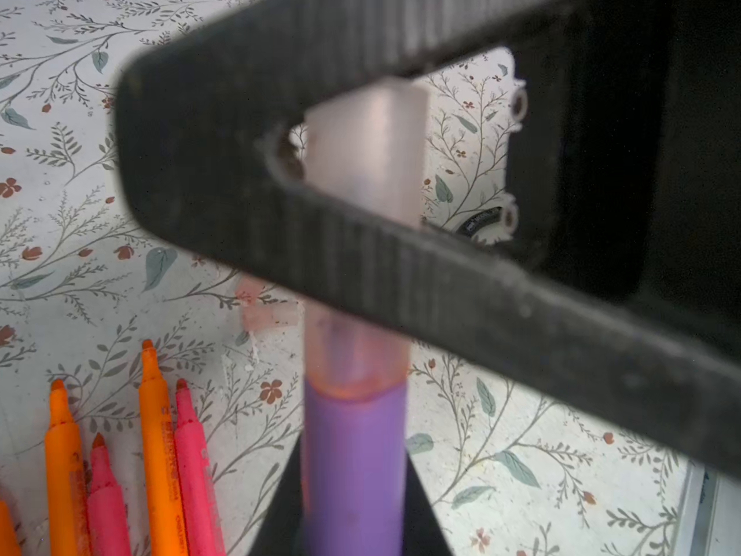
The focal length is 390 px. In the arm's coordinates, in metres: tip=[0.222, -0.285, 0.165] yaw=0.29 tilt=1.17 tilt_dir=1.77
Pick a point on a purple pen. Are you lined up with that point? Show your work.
Purple pen: at (355, 468)
Going straight down, the gripper lands at: (292, 512)
Gap right in the picture ≈ -0.009 m (measured parallel to the ground, though from here the point appears right of the landing spot)
Gap up in the picture ≈ -0.012 m (measured parallel to the ground, though from here the point appears above the landing spot)
Picture right, in the arm's axes = (cos(yaw), sin(yaw)) = (cos(0.29), sin(0.29)) = (0.958, 0.286)
Picture up, in the arm's axes = (-sin(yaw), cos(yaw)) = (-0.286, 0.958)
Move = gap right × picture right + gap up × picture up = -0.009 × (0.958, 0.286) + (-0.012) × (-0.286, 0.958) = (-0.005, -0.014) m
New position = tip + move = (0.222, -0.285) + (-0.005, -0.014) = (0.217, -0.299) m
Distance to move = √((-0.005)² + (-0.014)²) = 0.015 m
Lined up (within 0.02 m)? 0.015 < 0.02, so yes
